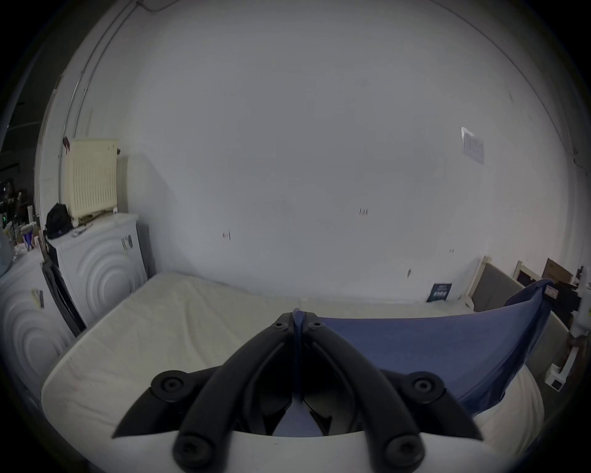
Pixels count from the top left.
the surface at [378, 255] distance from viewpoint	80.1 cm
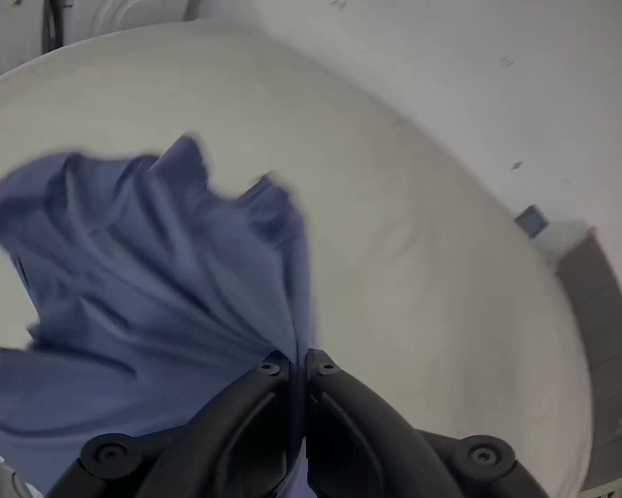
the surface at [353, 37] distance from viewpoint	75.5 cm
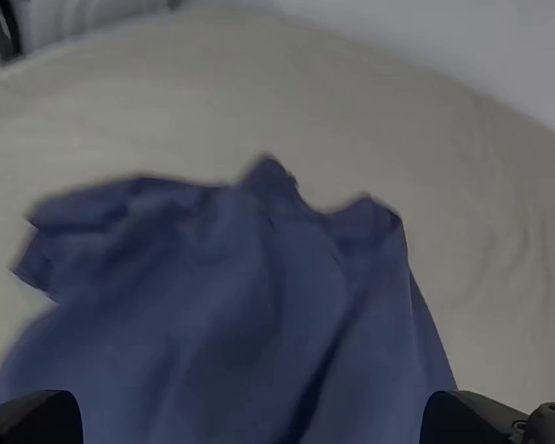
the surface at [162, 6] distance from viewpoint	108.2 cm
